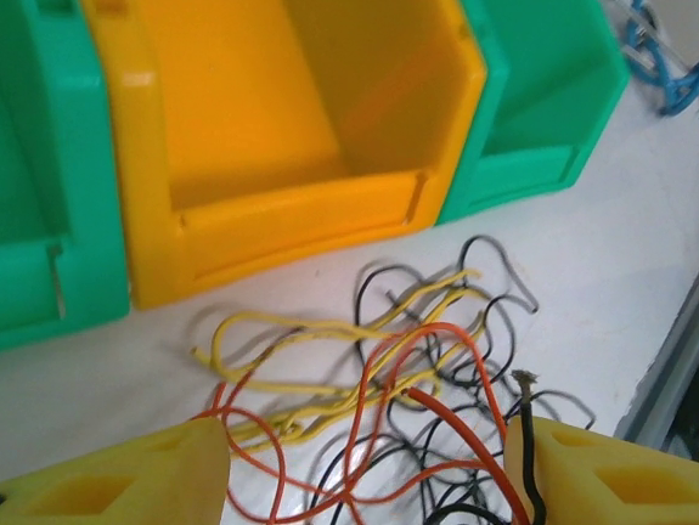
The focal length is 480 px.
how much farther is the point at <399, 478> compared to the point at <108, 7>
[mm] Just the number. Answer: 100
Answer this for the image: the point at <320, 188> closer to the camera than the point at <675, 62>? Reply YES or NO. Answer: YES.
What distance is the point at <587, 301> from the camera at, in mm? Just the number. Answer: 304
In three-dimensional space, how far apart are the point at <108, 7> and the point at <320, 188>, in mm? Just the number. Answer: 75
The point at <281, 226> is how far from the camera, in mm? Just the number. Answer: 149
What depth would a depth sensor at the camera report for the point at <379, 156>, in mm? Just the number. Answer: 200
